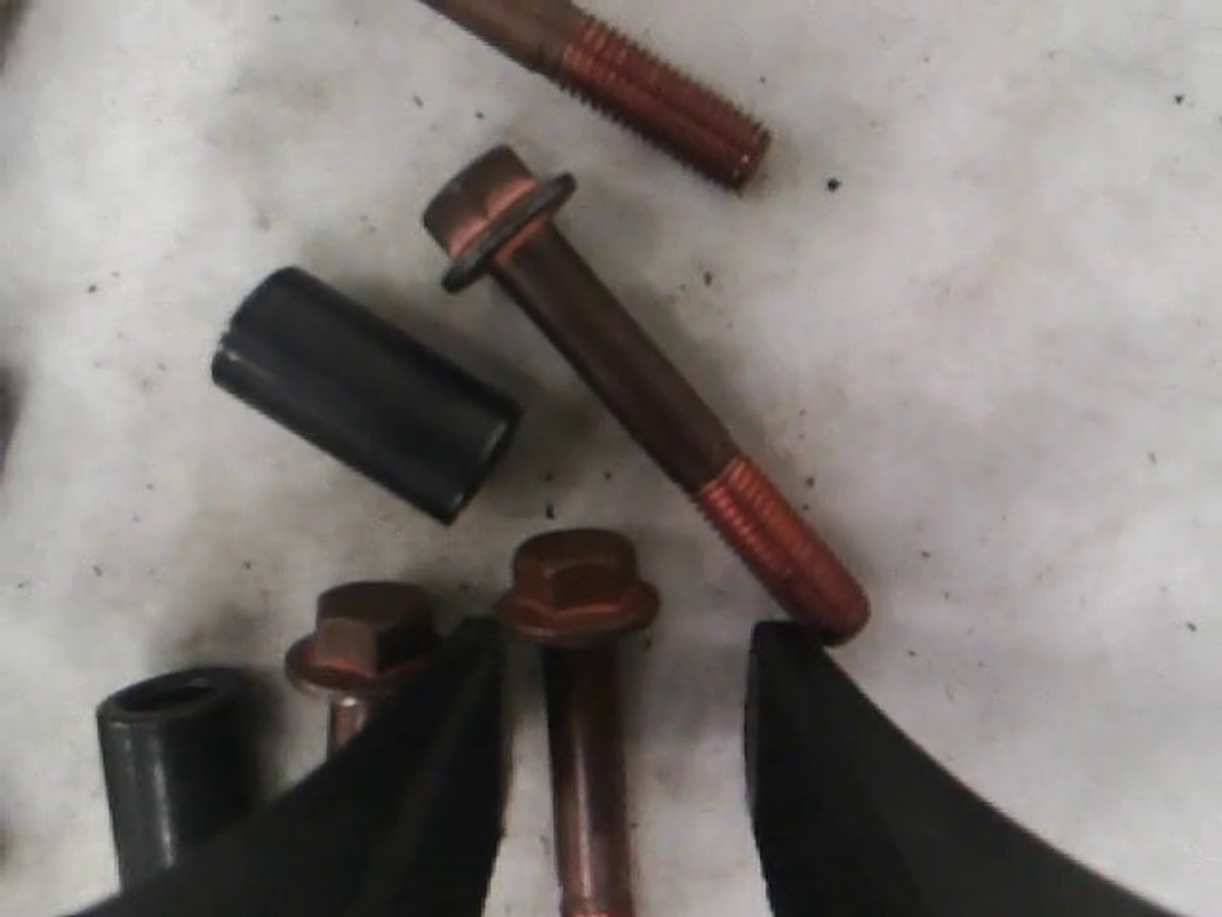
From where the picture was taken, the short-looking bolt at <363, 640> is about 0.11 m away.
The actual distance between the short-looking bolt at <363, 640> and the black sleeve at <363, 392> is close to 0.03 m.
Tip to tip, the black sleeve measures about 0.04 m.
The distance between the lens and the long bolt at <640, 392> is 0.12 m.
